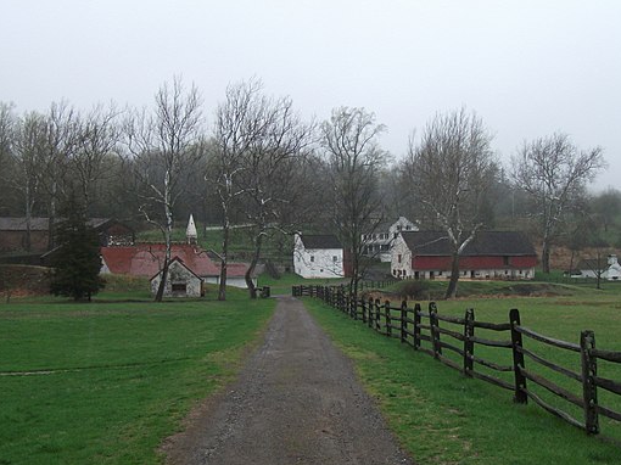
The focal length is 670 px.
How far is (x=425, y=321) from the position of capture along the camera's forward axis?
3066cm

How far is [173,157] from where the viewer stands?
52983 mm

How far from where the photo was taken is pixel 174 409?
10.6 m

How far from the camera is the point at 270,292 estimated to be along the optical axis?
65586 millimetres

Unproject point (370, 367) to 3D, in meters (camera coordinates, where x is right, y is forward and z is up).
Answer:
(1.35, 14.68, -3.00)

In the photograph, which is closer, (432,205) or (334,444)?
(334,444)

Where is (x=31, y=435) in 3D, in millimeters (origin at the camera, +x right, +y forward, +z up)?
(-4010, 9665, -2920)

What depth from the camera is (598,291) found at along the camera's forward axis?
216ft

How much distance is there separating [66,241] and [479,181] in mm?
37435

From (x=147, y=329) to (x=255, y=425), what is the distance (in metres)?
19.3

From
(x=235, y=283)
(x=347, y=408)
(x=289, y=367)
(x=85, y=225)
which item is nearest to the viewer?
(x=347, y=408)

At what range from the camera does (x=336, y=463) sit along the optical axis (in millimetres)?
7326

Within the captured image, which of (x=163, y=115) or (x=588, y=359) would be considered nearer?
(x=588, y=359)

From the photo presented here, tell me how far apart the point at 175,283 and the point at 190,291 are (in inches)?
60.0

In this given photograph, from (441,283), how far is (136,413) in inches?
2120

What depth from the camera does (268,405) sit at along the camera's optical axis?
10.6 metres

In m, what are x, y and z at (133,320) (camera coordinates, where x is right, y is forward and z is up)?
(-8.37, 31.81, -4.20)

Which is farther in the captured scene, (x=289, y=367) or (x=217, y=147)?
(x=217, y=147)

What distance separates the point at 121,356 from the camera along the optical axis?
18974 mm

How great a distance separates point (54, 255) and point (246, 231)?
28288 millimetres

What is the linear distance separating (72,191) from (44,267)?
41.0 feet

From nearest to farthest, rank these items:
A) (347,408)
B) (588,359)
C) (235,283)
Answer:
(588,359) < (347,408) < (235,283)

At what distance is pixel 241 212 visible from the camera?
56.4m
